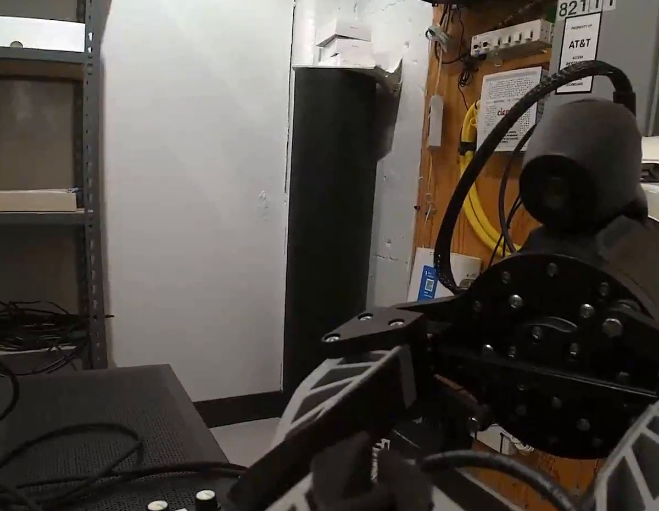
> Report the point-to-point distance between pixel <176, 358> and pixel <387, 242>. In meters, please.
0.81
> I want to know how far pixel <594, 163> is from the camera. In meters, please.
0.18
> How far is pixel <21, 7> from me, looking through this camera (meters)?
1.50
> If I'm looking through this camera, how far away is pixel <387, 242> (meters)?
1.77
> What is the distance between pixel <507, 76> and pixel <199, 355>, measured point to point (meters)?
1.29
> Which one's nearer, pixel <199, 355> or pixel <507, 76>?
pixel <507, 76>
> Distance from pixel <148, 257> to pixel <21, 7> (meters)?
0.80
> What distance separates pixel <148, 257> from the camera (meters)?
1.73
